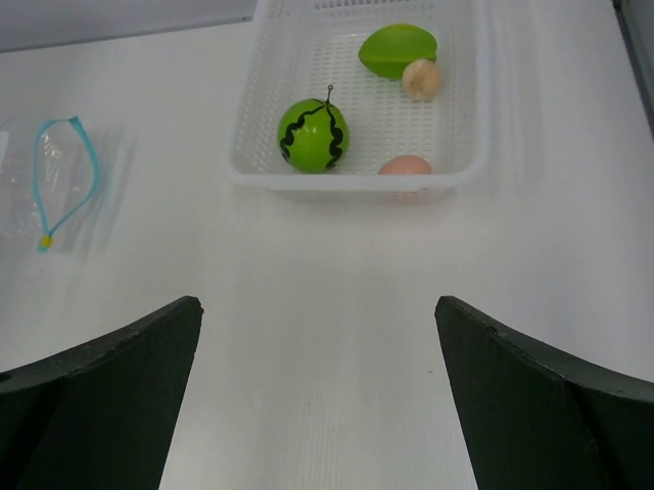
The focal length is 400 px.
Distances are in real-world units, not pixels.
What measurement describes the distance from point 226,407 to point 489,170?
0.389m

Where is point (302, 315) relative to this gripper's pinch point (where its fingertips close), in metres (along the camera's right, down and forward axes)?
(-0.022, 0.053, 0.283)

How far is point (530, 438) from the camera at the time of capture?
8.4cm

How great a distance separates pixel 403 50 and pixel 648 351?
16.21 inches

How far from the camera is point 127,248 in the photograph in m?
0.510

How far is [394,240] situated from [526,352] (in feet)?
1.173

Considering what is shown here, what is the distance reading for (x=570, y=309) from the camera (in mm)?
385

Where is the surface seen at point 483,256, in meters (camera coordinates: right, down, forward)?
(0.165, 0.009, 0.421)

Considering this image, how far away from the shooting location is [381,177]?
362mm

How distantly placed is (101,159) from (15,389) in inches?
23.84

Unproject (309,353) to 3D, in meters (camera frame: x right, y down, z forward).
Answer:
(-0.018, 0.109, 0.416)

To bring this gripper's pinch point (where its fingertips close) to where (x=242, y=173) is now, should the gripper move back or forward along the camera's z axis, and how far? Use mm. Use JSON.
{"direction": "forward", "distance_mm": 248}

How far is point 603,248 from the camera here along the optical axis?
40.2cm

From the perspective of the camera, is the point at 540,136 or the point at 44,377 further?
the point at 540,136

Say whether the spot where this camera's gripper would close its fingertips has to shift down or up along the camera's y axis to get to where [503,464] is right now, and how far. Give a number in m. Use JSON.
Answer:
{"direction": "down", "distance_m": 0.032}

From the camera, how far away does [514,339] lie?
0.331 ft

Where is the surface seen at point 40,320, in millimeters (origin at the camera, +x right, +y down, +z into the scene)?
(-357, 89, 493)

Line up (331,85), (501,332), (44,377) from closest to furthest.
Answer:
(44,377), (501,332), (331,85)

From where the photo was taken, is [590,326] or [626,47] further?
[626,47]

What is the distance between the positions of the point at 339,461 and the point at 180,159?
1.401 ft

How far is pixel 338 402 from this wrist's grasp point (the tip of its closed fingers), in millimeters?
276

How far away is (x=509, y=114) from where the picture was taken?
482mm

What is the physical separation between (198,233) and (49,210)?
9.64 inches

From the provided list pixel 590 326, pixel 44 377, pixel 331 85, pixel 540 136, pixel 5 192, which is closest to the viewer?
pixel 44 377

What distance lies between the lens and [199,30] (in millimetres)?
653

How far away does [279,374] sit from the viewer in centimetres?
41.3

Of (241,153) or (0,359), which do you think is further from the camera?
(0,359)
